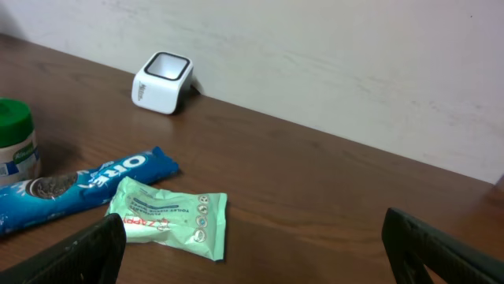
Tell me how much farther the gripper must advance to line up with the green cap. 0.16 m.
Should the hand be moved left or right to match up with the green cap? Left.
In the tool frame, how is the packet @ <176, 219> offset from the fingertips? 0.08 m to the left, then 0.11 m down, then 0.13 m forward.
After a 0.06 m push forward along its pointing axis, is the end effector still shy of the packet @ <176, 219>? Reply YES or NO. YES.
